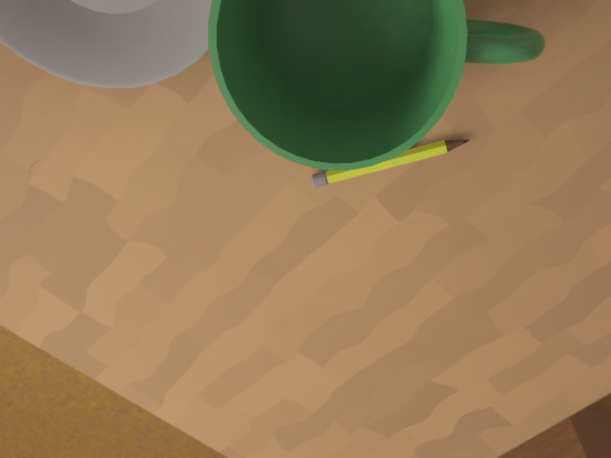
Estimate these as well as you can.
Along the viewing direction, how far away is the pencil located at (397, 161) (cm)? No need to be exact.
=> It's roughly 27 cm from the lens.
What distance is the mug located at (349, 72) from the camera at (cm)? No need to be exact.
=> It's about 25 cm away.
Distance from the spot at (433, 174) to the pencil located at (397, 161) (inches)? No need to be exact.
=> Just about 1 in.
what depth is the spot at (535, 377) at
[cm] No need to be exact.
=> That's 35 cm.
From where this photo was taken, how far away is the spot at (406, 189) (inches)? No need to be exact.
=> 11 in from the camera.
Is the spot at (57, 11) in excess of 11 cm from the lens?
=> yep
